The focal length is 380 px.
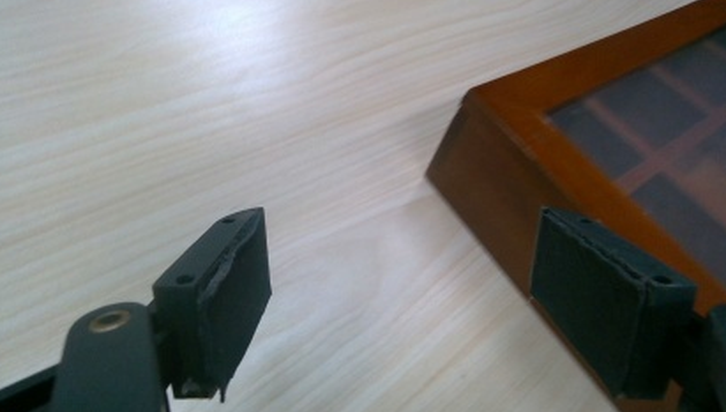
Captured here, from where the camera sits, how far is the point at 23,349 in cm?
13.7

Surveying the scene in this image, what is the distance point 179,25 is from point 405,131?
0.158 m

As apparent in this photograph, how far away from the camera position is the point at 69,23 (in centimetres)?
22.4

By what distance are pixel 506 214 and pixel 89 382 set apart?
0.160m

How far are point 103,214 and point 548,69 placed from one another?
216 millimetres

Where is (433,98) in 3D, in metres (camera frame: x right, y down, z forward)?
(0.045, -0.069, 0.246)

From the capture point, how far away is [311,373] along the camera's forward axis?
14.9 cm

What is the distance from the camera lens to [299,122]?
215 mm

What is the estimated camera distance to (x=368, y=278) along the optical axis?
0.572ft

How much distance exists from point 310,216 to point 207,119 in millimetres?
80

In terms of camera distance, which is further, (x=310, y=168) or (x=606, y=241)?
(x=310, y=168)

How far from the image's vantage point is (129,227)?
0.168 metres

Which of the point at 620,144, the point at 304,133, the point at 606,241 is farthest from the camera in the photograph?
the point at 304,133

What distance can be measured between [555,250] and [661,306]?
2.5cm

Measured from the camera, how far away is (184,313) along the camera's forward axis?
0.062 meters

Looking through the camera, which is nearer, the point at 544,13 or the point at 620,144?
the point at 620,144

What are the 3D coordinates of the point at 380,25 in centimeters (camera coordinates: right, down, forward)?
(1.3, -13.0, 27.7)

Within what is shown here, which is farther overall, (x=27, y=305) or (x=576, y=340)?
(x=27, y=305)

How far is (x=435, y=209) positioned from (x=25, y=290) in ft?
0.589

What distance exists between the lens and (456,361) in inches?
6.34

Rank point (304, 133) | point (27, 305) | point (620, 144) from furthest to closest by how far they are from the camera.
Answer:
point (304, 133)
point (620, 144)
point (27, 305)

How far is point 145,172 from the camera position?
0.600 ft

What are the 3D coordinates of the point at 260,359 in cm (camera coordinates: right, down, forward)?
(-4.0, 6.0, 14.9)
